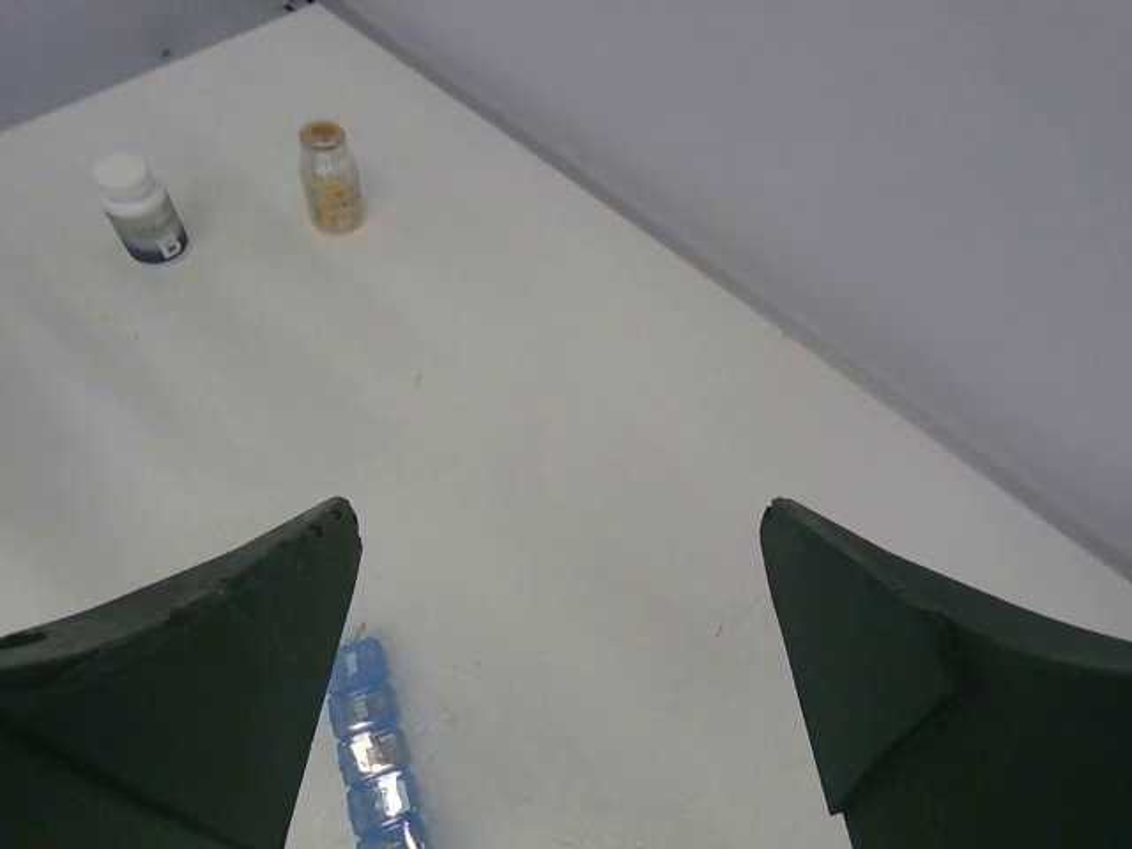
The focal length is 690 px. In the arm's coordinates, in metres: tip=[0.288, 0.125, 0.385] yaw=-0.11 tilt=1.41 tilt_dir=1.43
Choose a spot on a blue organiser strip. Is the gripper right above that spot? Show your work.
Blue organiser strip: pixel (359, 694)
Where the gripper would land: (490, 725)
Offset right in the image ≈ -0.087 m
Offset up in the image ≈ 0.015 m
Image right, in the arm's axes = (cos(yaw), sin(yaw)) = (cos(-0.11), sin(-0.11)) = (0.994, -0.110)
Image up, in the arm's axes = (-sin(yaw), cos(yaw)) = (0.110, 0.994)
Move = offset right · image right + offset up · image up = -0.087 · (0.994, -0.110) + 0.015 · (0.110, 0.994) = (-0.085, 0.024) m
Target = tip + move = (0.288, 0.125) + (-0.085, 0.024) = (0.203, 0.149) m
Length of the move = √((-0.085)² + 0.024²) = 0.088 m
Lined up (within 0.02 m)? 0.088 ≥ 0.02, so no
